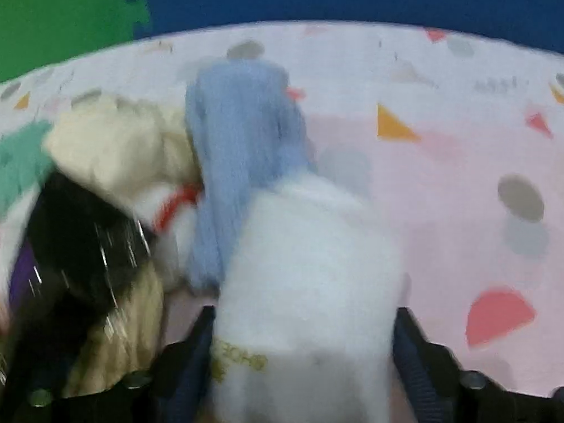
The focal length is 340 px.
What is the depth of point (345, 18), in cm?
28.4
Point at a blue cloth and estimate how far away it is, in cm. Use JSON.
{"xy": [246, 128], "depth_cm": 12.3}
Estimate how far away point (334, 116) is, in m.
0.202
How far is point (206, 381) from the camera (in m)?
0.093
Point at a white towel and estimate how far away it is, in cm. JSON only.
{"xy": [311, 287], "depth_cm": 9.3}
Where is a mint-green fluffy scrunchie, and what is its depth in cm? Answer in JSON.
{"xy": [14, 166], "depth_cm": 15.3}
